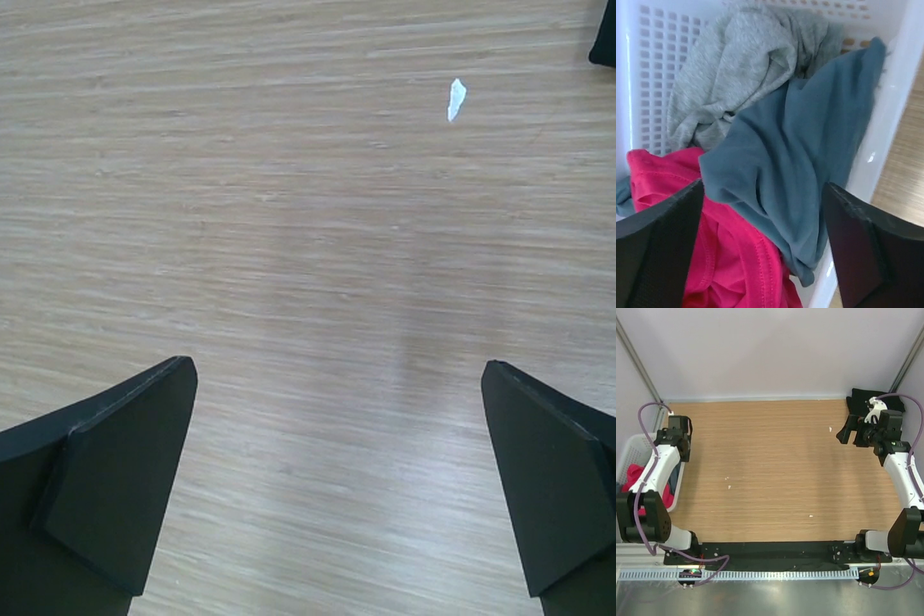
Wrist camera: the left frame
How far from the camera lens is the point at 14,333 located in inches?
17.96

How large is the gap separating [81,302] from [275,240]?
0.596ft

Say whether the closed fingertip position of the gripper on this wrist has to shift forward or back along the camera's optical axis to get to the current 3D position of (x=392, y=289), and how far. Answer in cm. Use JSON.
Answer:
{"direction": "forward", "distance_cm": 18.2}

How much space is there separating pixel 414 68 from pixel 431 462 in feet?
0.867

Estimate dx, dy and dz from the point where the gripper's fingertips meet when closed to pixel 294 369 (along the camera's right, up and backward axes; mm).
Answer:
(-17, -26, -204)

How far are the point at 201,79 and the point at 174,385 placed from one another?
0.342 metres

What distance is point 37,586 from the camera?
81mm

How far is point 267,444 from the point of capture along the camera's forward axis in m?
0.356

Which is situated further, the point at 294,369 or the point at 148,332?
the point at 148,332

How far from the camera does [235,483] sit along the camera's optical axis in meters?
0.363

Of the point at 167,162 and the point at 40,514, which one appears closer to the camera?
the point at 40,514

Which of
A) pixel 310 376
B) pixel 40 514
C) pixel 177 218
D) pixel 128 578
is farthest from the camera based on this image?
pixel 177 218

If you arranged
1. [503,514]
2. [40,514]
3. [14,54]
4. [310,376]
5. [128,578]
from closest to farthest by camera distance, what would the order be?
[40,514] → [128,578] → [503,514] → [310,376] → [14,54]

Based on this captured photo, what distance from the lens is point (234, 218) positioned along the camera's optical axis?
1.256 ft

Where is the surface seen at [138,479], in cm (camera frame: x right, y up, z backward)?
(-3.7, -3.8, -11.3)

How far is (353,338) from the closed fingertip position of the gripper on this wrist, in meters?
0.191

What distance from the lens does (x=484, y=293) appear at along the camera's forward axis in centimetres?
30.9

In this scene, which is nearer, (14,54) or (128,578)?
(128,578)

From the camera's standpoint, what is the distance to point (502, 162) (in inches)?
12.27

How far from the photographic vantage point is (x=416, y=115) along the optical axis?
0.336 metres

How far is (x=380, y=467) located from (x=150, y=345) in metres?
0.200

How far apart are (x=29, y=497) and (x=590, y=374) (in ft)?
0.957

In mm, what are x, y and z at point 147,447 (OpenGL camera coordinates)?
(-37, -32, -117)

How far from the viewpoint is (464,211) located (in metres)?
0.318

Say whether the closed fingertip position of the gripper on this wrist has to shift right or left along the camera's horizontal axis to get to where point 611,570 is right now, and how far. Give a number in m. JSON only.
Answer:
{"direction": "right", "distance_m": 0.040}

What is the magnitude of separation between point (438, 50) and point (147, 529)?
1.107ft

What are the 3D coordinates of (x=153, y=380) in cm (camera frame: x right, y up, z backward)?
(-3.7, -1.7, -12.2)
